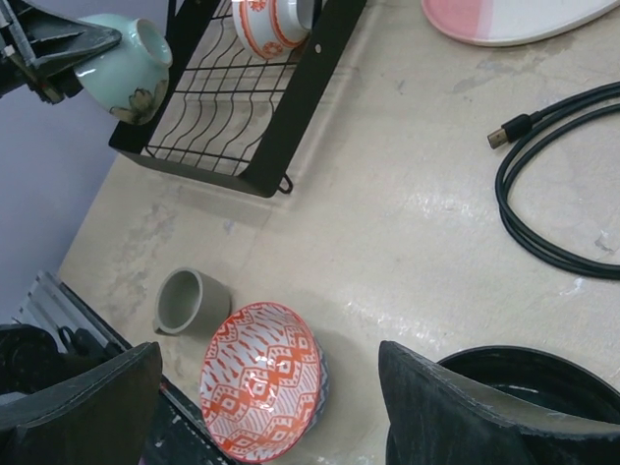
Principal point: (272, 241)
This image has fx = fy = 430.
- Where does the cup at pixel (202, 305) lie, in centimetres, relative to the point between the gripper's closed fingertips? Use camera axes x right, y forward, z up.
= (-6.3, 25.4, -2.4)
